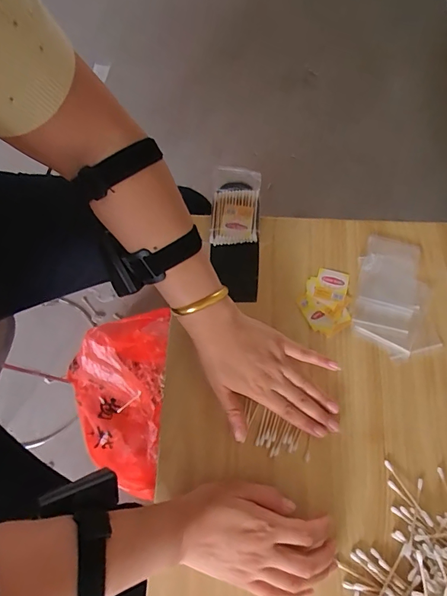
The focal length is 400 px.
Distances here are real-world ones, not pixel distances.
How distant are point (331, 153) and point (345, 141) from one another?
49 mm

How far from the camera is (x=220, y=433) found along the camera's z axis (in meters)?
0.443

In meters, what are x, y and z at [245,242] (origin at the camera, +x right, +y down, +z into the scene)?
(0.030, -0.073, 0.518)

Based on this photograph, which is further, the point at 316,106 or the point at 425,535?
the point at 316,106

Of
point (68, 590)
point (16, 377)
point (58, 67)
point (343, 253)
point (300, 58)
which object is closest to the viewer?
point (58, 67)

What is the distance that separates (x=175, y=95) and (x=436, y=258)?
1.051m

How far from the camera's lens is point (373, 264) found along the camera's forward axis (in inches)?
19.50

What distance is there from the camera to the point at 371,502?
1.383 ft

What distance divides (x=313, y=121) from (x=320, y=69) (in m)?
0.147

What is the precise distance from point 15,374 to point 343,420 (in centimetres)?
83.0

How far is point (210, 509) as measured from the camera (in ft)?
1.268

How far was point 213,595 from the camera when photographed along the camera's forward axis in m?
0.397

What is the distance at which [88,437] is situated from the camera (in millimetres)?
812

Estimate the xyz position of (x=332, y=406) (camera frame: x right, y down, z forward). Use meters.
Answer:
(0.121, 0.120, 0.446)

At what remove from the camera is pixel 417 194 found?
110.0 cm

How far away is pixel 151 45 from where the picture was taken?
3.929 ft

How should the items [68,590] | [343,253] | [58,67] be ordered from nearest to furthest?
[58,67]
[68,590]
[343,253]

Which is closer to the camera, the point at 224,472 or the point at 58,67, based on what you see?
the point at 58,67

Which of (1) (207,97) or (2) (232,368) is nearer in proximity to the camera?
(2) (232,368)

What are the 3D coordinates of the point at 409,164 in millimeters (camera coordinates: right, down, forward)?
(531, -379, 1096)

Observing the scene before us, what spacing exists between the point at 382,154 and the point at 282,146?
29.8cm

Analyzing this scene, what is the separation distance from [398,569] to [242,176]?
0.480m

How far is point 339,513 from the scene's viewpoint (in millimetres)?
420
